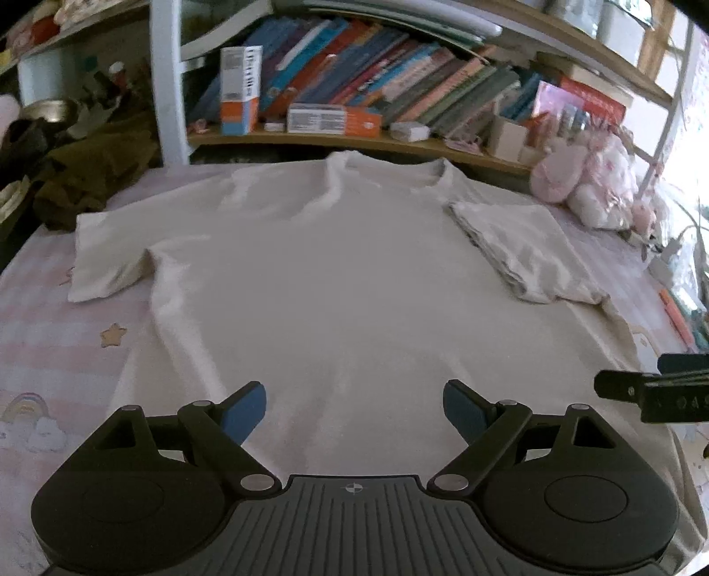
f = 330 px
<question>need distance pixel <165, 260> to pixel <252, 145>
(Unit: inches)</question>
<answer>13.5 in.</answer>
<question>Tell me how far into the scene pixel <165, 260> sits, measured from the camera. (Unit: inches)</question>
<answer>9.8 in.</answer>
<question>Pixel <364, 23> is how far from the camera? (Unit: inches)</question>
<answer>14.9 in.</answer>
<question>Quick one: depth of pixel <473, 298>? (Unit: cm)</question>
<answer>28.7 cm.</answer>
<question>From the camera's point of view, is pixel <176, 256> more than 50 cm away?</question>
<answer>No.</answer>
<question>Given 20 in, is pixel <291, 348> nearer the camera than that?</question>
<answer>Yes.</answer>
